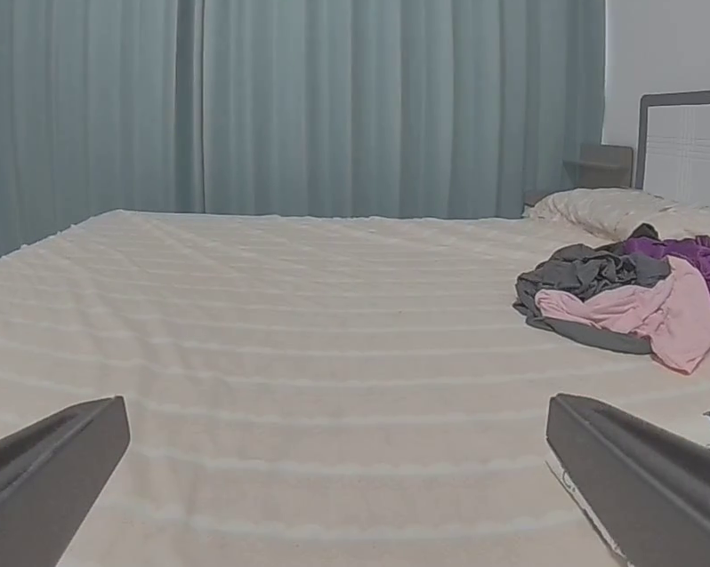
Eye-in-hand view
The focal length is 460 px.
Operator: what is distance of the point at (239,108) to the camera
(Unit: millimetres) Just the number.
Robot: 1671
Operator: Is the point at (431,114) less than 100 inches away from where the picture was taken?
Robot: yes
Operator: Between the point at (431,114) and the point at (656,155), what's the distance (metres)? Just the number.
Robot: 0.870
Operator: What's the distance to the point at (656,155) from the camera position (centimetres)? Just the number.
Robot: 145.2
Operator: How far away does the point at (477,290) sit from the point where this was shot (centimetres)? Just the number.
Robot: 90.2
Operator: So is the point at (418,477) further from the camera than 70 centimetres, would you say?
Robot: no
